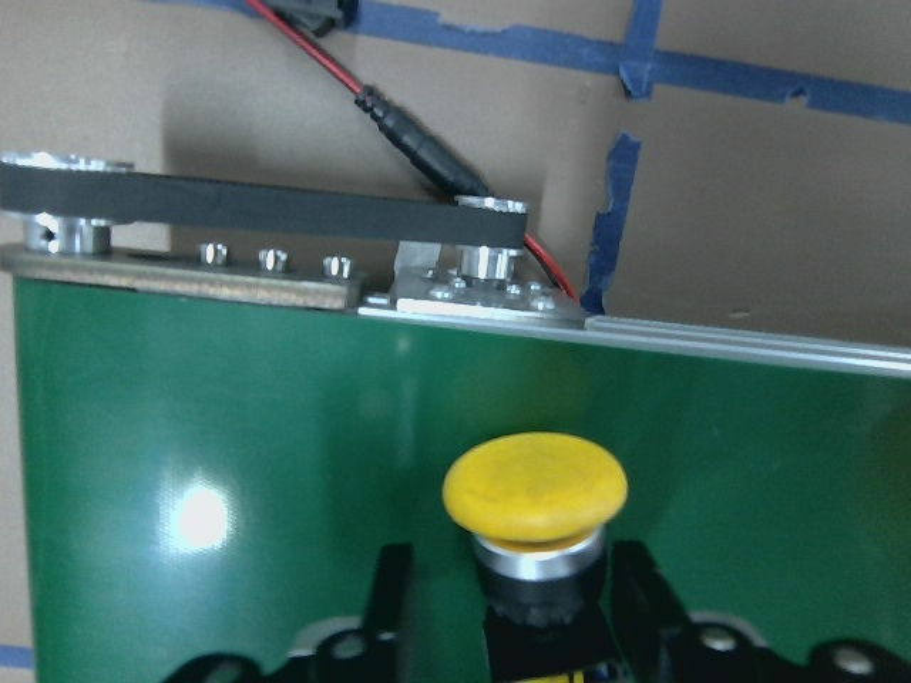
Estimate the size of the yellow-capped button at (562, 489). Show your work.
Physical span ≈ 3.9 cm
Opposite edges: (443, 489), (627, 489)
Span in pixels = 627 − 443 = 184 px
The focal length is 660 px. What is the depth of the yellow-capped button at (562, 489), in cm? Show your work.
Distance from the camera = focal length × physical span ÷ span in pixels = 660 × 3.9 ÷ 184 = 14.0 cm
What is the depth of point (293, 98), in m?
0.20
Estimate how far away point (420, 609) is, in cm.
16.7
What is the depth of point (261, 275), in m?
0.15
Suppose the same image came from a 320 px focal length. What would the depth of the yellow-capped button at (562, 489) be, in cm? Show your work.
Distance from the camera = focal length × physical span ÷ span in pixels = 320 × 3.9 ÷ 184 = 6.8 cm
